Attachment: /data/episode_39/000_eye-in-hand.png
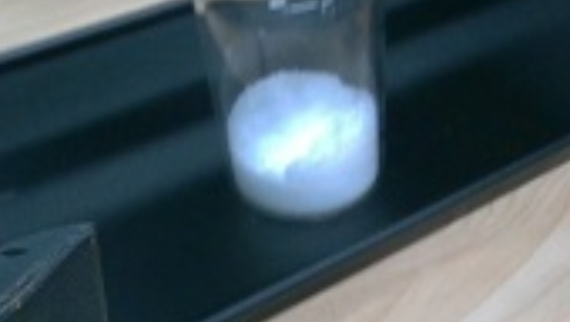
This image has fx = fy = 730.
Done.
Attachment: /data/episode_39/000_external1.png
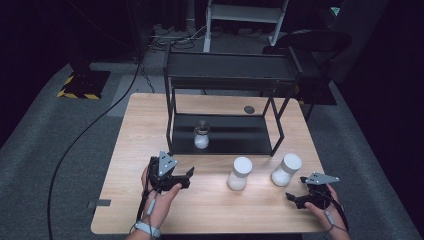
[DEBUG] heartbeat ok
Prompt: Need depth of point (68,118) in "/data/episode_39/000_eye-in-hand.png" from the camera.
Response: Estimated at 32.3 cm.

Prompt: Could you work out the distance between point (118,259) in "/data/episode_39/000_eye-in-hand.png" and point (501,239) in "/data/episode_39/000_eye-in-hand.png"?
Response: It's about 13.9 cm.

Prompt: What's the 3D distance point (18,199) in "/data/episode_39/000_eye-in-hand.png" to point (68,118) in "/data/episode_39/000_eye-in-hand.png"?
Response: Roughly 5.0 cm.

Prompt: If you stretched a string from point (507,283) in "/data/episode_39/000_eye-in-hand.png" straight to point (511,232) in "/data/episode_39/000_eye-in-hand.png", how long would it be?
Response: Best guess: 2.6 cm.

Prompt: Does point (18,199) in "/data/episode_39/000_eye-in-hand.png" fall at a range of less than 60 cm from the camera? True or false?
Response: true

